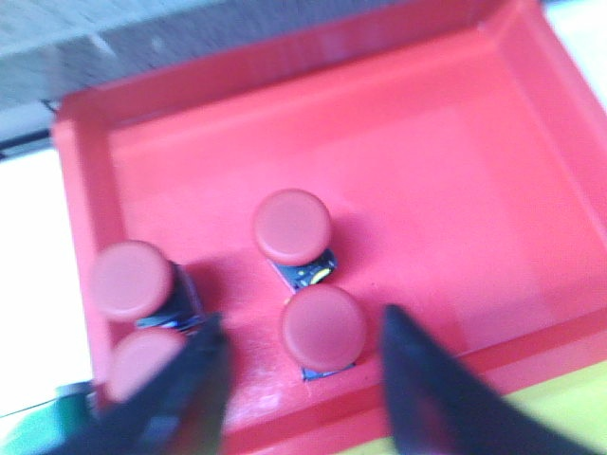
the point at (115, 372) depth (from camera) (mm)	197
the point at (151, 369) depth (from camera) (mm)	196
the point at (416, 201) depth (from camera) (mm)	300
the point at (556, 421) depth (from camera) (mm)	257
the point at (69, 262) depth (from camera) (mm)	297
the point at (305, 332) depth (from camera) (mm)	201
